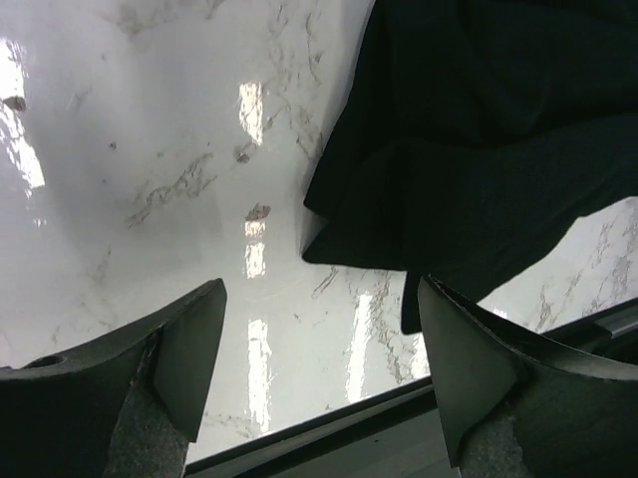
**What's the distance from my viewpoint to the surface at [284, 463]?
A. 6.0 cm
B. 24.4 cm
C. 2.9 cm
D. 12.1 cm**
B

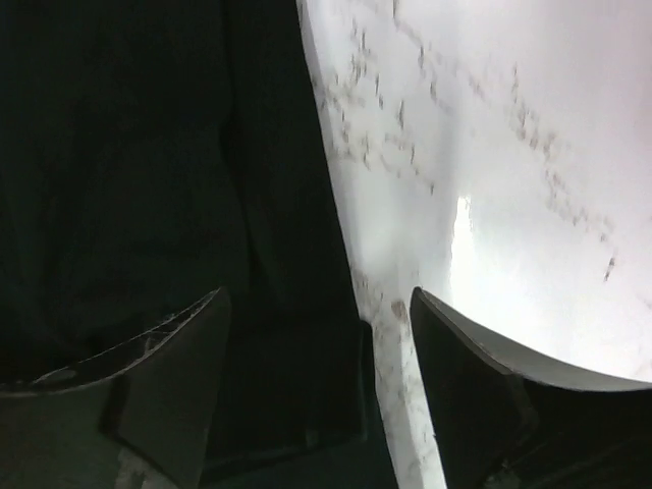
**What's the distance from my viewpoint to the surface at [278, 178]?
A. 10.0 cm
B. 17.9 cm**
B

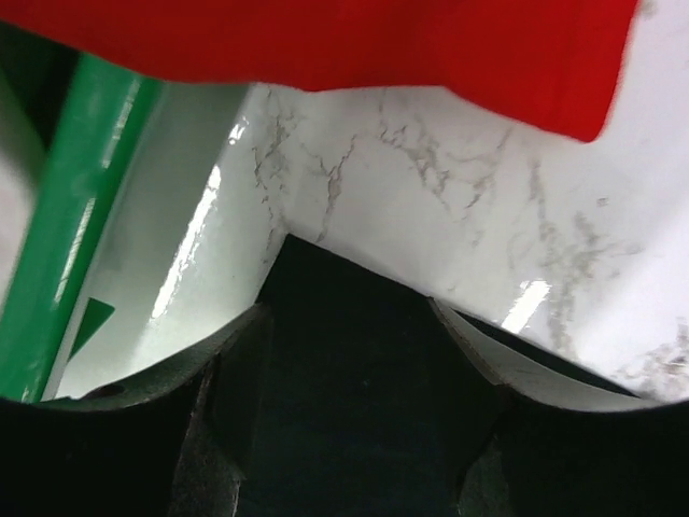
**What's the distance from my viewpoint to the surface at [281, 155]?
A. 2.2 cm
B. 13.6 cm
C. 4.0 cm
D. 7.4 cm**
B

